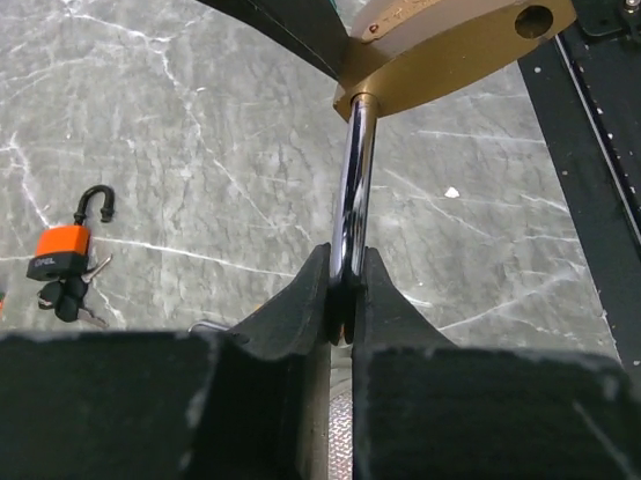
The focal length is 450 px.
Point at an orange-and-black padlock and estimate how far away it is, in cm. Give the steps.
Location: (60, 259)
Opposite edges: (51, 280), (96, 185)
Span in pixels = sqrt((96 - 51)**2 + (280 - 185)**2) = 105 px
Physical span ~ 9.1 cm
Depth = focal length * physical span / span in pixels = 450 * 9.1 / 105 = 39.0 cm
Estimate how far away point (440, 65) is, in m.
0.117
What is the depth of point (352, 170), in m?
0.113
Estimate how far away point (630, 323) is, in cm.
27.2
